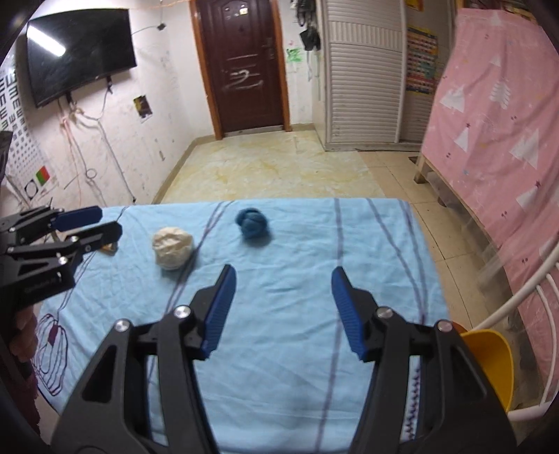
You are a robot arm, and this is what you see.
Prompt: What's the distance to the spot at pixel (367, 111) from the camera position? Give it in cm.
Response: 163.0 centimetres

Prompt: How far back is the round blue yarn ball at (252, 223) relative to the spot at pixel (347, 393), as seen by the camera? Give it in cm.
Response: 11.4 centimetres

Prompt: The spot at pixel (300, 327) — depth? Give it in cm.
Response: 17.2 centimetres

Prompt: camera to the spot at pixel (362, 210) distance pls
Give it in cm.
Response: 26.2 centimetres

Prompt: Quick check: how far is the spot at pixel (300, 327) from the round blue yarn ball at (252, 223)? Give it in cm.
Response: 12.1 centimetres

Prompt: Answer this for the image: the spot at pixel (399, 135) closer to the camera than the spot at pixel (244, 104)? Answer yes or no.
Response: Yes

